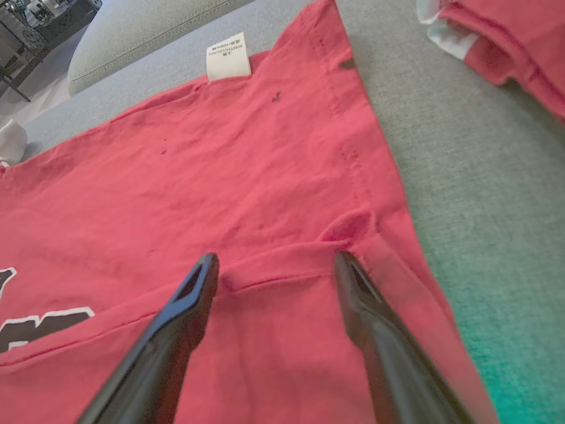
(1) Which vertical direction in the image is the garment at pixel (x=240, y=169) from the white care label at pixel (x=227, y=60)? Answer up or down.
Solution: Down
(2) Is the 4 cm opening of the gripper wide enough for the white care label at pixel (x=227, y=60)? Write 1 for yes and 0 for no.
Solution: 1
